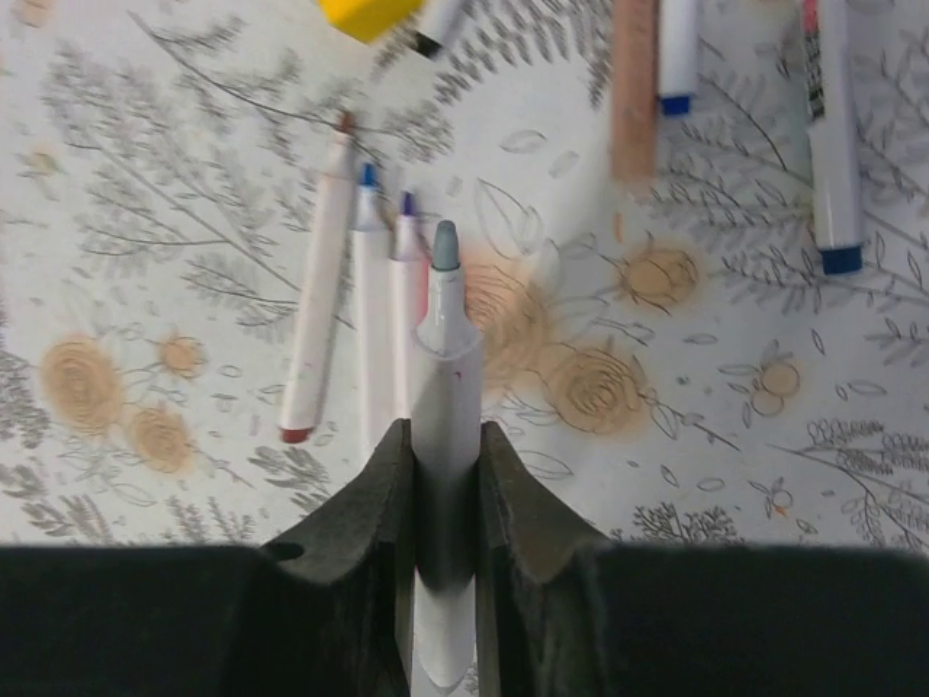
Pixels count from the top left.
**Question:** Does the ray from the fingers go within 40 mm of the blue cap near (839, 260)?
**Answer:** nope

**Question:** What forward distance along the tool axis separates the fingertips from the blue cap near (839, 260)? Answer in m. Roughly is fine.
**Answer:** roughly 0.04 m

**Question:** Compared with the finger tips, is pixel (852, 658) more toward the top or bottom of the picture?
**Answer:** bottom

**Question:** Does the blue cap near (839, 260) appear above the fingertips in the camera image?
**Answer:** yep

